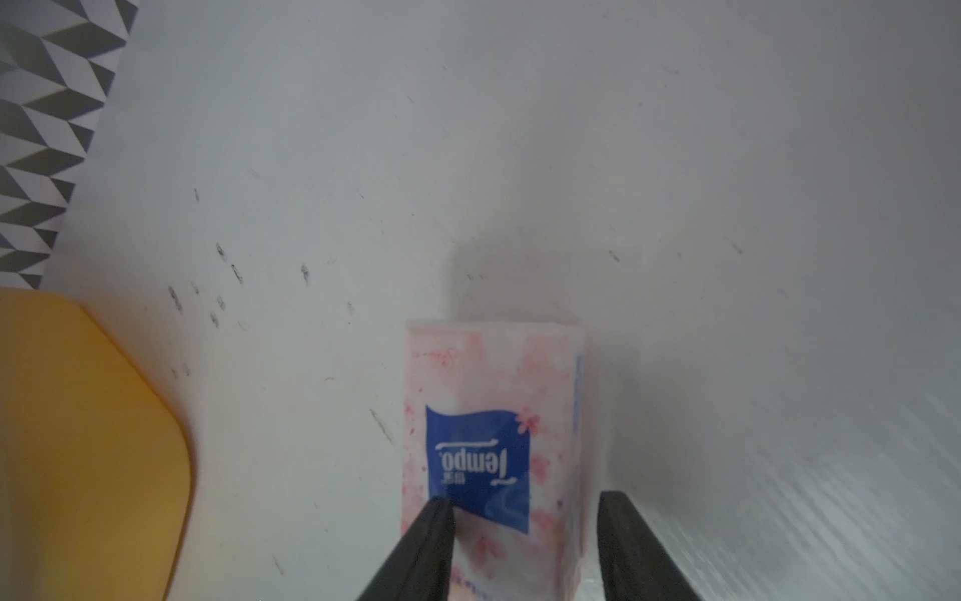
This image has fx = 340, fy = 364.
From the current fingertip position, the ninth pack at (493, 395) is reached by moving 5 mm to the left, 31 mm up and 6 mm forward.
